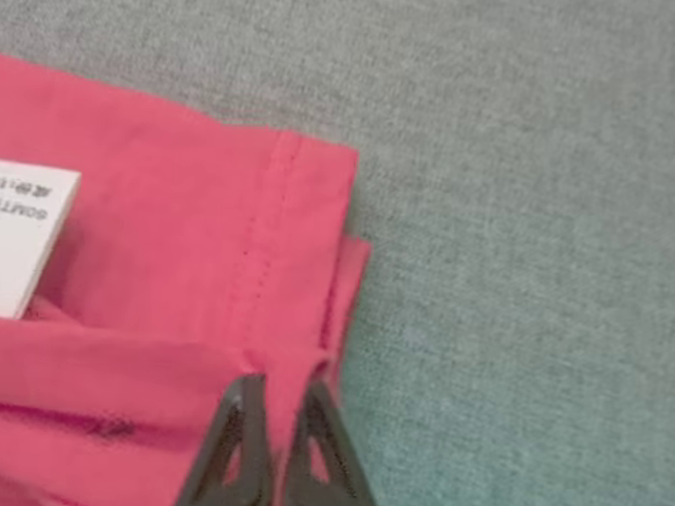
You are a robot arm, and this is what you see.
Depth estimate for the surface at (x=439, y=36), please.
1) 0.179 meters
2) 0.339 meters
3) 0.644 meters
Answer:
1)
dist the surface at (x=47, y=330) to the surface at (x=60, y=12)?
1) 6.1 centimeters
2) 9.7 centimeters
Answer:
2)
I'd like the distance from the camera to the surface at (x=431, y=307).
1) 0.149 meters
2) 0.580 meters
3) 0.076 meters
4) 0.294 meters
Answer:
1)
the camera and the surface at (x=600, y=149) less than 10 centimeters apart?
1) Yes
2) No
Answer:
2)
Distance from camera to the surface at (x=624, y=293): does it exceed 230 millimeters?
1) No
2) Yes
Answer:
1)
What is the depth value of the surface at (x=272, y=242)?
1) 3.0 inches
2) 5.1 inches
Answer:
2)
